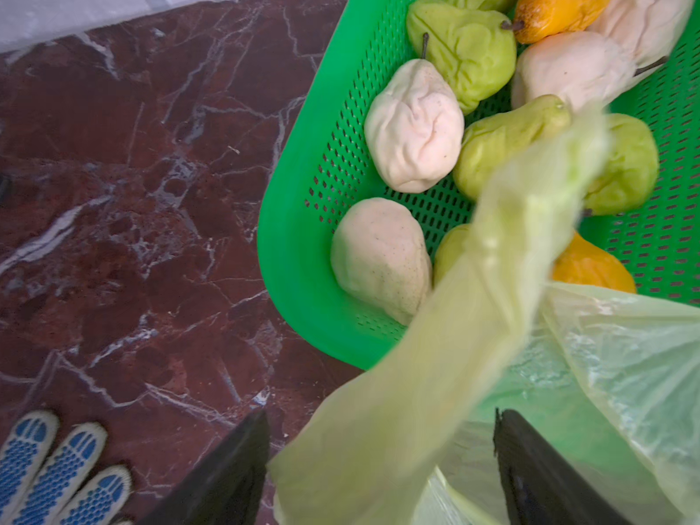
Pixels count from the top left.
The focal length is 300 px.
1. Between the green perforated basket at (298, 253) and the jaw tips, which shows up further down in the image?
the jaw tips
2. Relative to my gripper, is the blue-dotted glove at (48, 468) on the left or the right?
left
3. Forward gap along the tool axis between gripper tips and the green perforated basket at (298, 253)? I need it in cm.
9.2 centimetres
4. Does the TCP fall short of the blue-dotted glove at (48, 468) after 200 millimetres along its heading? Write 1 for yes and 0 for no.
0
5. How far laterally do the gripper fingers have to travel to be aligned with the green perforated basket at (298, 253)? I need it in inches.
left: 1.9 inches
